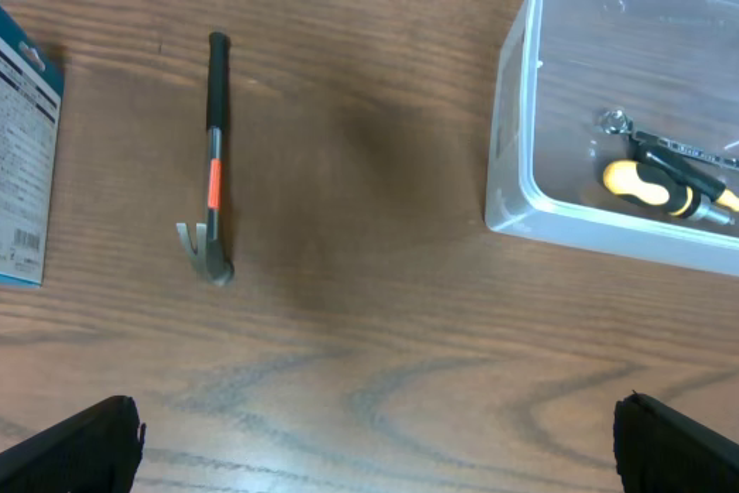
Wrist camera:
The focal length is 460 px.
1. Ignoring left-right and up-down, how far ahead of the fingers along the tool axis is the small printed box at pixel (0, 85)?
19.7 centimeters more.
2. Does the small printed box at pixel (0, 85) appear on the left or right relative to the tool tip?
Left for the small printed box at pixel (0, 85).
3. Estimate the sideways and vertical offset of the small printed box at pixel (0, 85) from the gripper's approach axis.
The gripper should go 21.8 centimeters to the left and 4.6 centimeters up.
